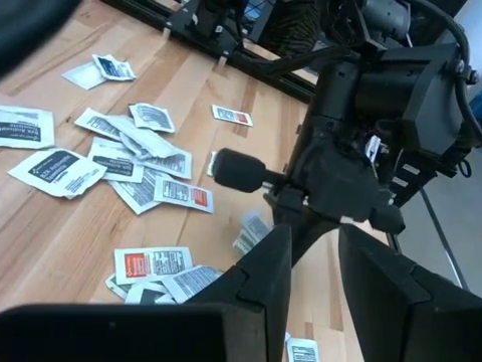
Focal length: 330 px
> Were this image turned on its side clockwise, would the dark label at x=49, y=170 be shown below or above the orange label at x=199, y=195?
above
> If the dark label at x=49, y=170 gets towed away from the middle of the image, which side goes last, right or left?
right
